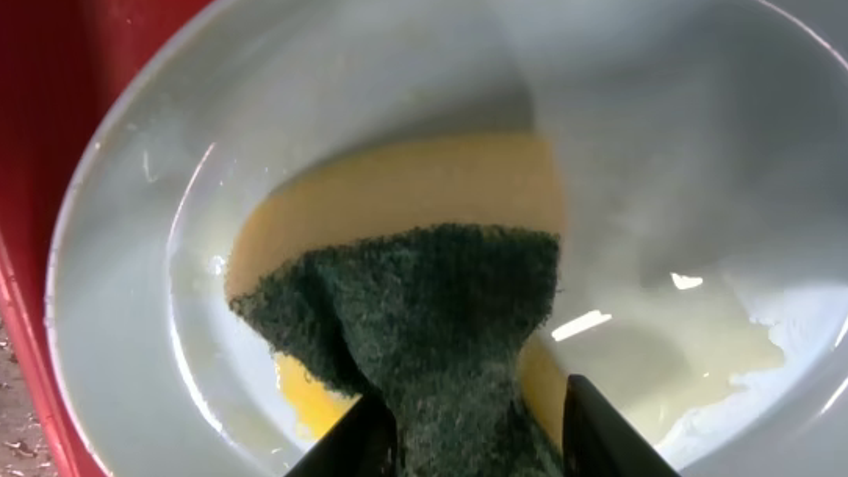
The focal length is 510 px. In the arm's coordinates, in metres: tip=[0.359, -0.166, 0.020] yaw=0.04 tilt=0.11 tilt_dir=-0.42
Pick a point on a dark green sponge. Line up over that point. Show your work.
Dark green sponge: pixel (406, 312)
Going straight down, the gripper lands at: (480, 404)
Gap right in the picture ≈ -0.012 m
Gap up in the picture ≈ 0.022 m
Picture right, in the arm's axes = (cos(yaw), sin(yaw)) = (cos(0.04), sin(0.04)) = (0.999, 0.040)
Picture up, in the arm's axes = (-sin(yaw), cos(yaw)) = (-0.040, 0.999)
Move = gap right × picture right + gap up × picture up = -0.012 × (0.999, 0.040) + 0.022 × (-0.040, 0.999) = (-0.013, 0.021) m
New position = tip + move = (0.359, -0.166) + (-0.013, 0.021) = (0.346, -0.145) m
Length of the move = √((-0.013)² + 0.021²) = 0.025 m
Lined up before moving (within 0.02 m)? 0.025 ≥ 0.02, so no
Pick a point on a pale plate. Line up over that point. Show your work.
Pale plate: pixel (745, 75)
Going straight down, the gripper lands at: (480, 404)
Gap right in the picture ≈ 0.051 m
Gap up in the picture ≈ 0.055 m
Picture right, in the arm's axes = (cos(yaw), sin(yaw)) = (cos(0.04), sin(0.04)) = (0.999, 0.040)
Picture up, in the arm's axes = (-sin(yaw), cos(yaw)) = (-0.040, 0.999)
Move = gap right × picture right + gap up × picture up = 0.051 × (0.999, 0.040) + 0.055 × (-0.040, 0.999) = (0.049, 0.057) m
New position = tip + move = (0.359, -0.166) + (0.049, 0.057) = (0.408, -0.109) m
Length of the move = √(0.049² + 0.057²) = 0.075 m
Lined up before moving (within 0.02 m)? 0.075 ≥ 0.02, so no
